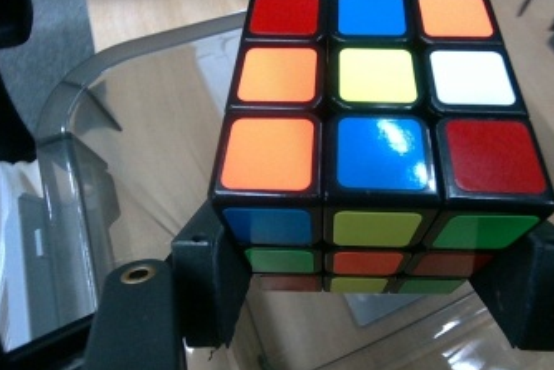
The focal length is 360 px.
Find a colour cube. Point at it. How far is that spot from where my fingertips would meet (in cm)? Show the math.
Where the fingertips would meet: at (349, 209), depth ≈ 11.2 cm
Colour cube: at (382, 185), depth ≈ 6.1 cm
Ahead = object depth - fingertip depth = 6.1 - 11.2 = -5.1 cm
Right of the fingertips ≈ 0.1 cm
Down from the fingertips ≈ -0.7 cm
Straight-line distance = √(ahead² + right² + down²) = √((-5.1)² + 0.1² + (-0.7)²) = 5.1 cm
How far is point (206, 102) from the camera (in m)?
0.284
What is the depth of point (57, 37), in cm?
115.3
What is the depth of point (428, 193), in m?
0.060
